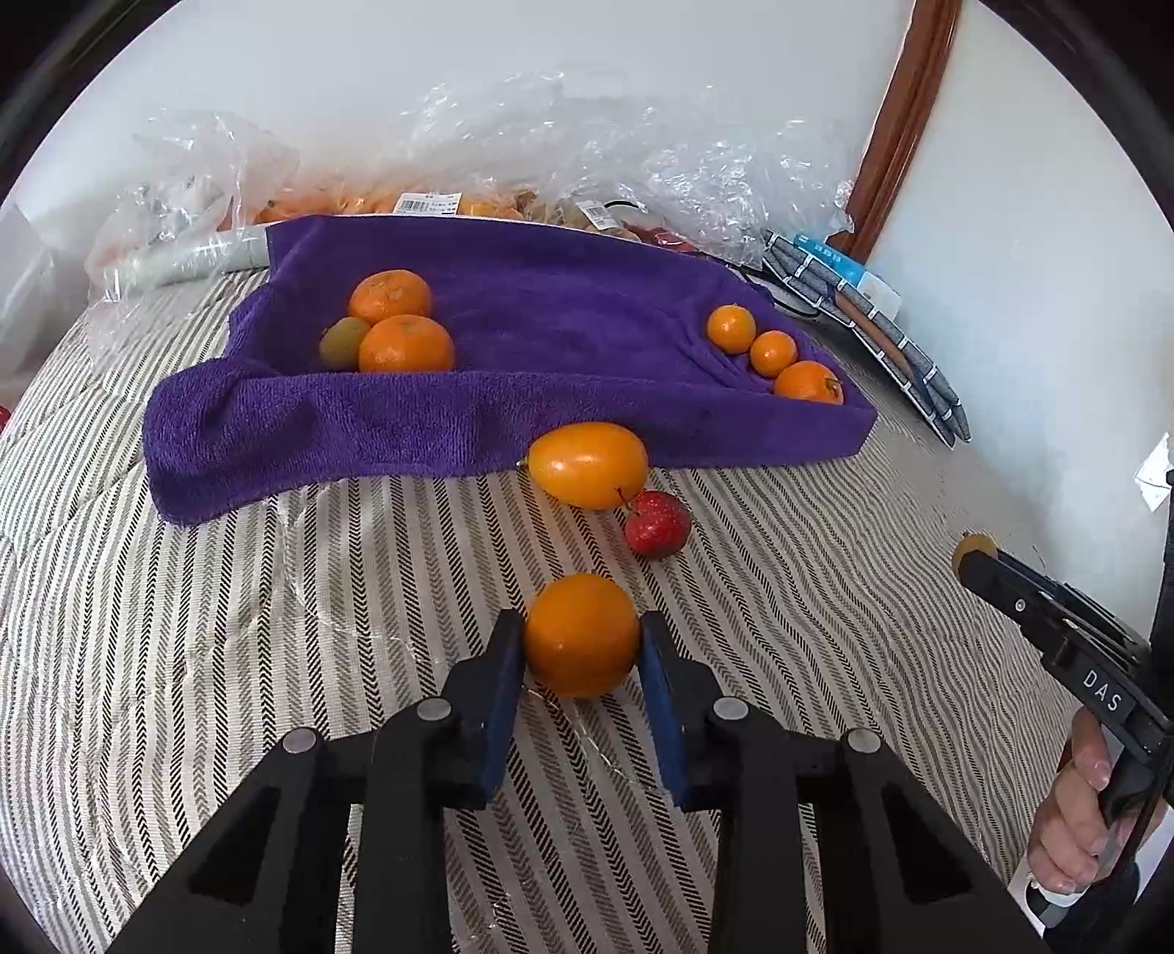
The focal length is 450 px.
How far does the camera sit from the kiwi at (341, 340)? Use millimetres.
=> About 162 millimetres
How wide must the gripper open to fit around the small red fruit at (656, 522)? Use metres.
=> About 0.022 metres
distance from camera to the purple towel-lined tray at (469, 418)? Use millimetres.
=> About 144 millimetres
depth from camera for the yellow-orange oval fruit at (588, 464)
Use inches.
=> About 5.8 inches
